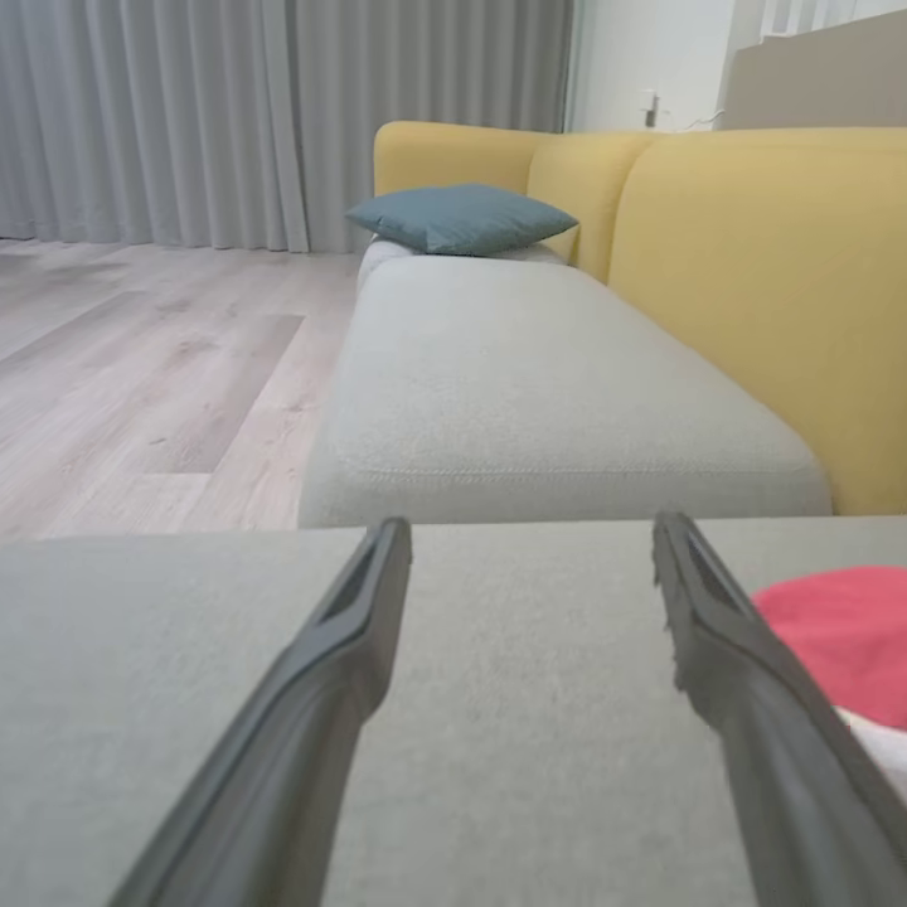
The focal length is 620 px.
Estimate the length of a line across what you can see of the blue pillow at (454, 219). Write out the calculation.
Physical size ≈ 62.8 cm
Opposite edges: (350, 219), (576, 219)
Size in the image = 576 - 350 = 226 px
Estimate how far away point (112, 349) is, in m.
1.738
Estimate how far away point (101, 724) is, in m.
0.258
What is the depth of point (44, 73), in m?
2.798
